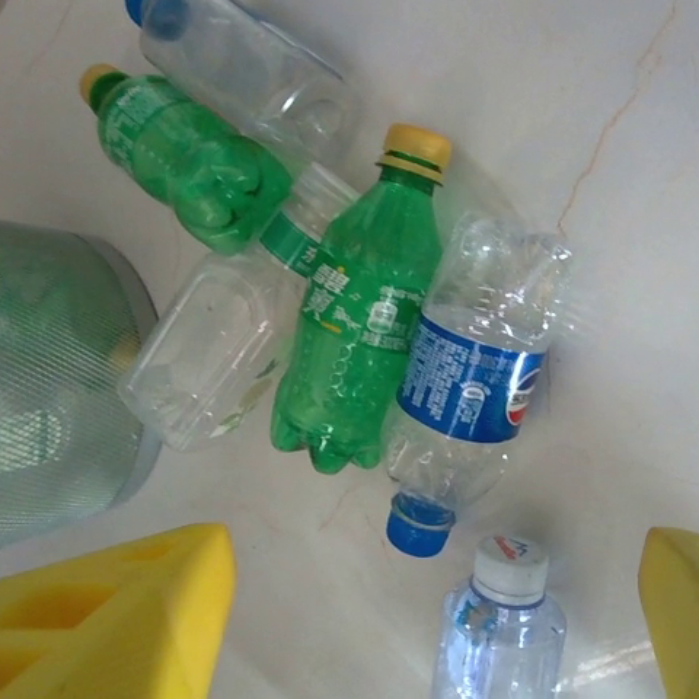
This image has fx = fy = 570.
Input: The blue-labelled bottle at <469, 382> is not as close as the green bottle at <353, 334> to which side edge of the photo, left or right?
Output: Left
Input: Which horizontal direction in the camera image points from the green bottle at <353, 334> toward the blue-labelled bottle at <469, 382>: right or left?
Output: Right
